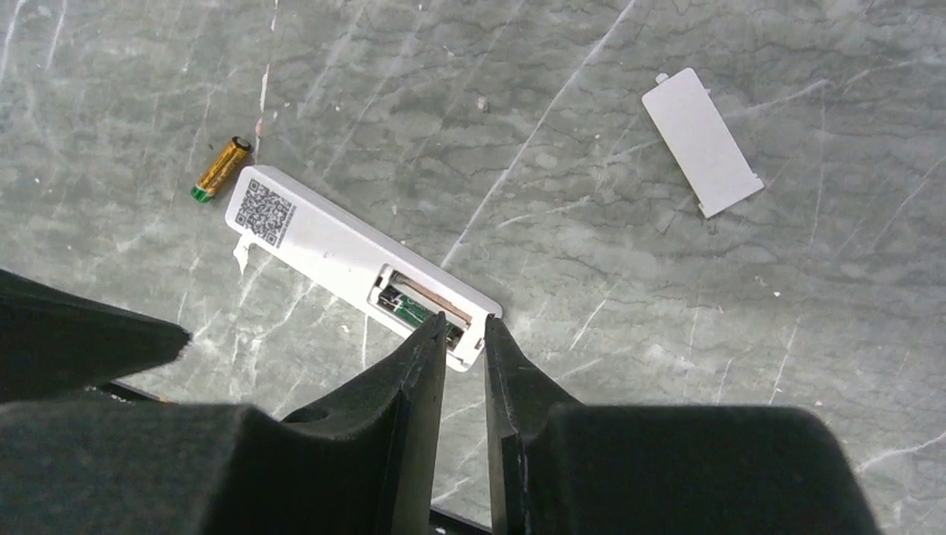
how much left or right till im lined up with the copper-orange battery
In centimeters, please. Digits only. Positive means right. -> -12.3
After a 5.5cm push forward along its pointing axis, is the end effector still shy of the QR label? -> Yep.
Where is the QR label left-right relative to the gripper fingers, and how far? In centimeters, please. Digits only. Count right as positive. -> -10.4
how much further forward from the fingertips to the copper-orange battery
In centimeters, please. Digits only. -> 12.7
